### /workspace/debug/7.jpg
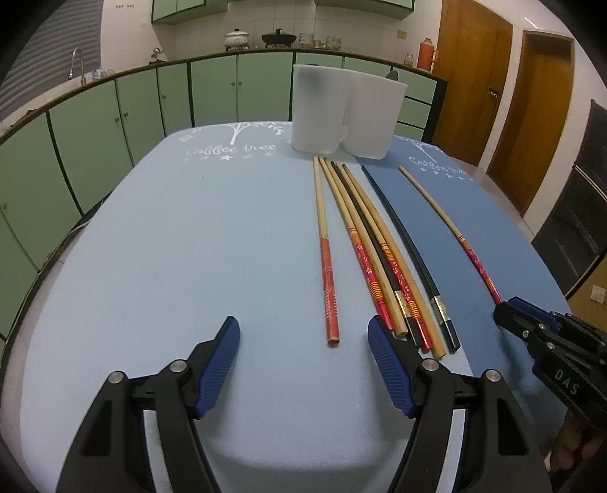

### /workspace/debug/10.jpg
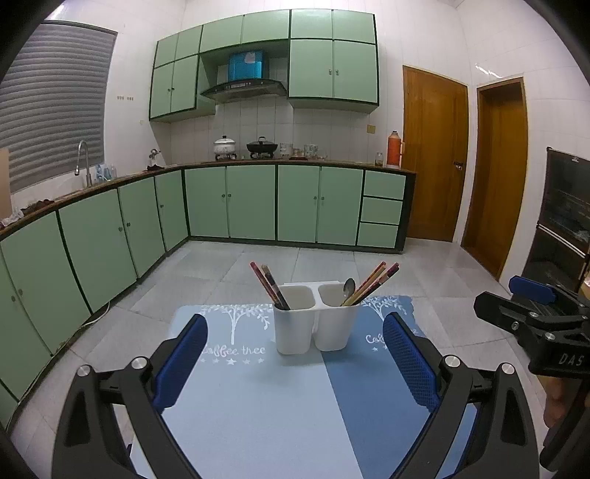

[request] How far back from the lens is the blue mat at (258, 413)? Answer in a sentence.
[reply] The estimated depth of the blue mat at (258, 413) from the camera is 28 cm.
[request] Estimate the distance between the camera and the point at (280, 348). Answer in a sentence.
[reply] The z-distance from the camera to the point at (280, 348) is 40 cm.
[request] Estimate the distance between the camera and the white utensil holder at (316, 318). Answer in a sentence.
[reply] The distance between the lens and the white utensil holder at (316, 318) is 37 cm.
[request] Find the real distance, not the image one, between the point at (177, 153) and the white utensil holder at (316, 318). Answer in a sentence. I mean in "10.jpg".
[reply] The vector from the point at (177, 153) to the white utensil holder at (316, 318) has a length of 278 cm.
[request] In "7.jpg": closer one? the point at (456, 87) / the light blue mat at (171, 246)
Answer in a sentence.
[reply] Of the point at (456, 87) and the light blue mat at (171, 246), nearest the camera position is the light blue mat at (171, 246).
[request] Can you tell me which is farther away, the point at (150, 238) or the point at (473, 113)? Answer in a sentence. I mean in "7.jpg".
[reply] Of the two, the point at (150, 238) and the point at (473, 113), the farther is the point at (473, 113).
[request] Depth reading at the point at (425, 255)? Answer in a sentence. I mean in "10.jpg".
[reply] The point at (425, 255) has a depth from the camera of 200 cm.
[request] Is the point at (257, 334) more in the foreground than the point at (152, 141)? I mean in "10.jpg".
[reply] yes
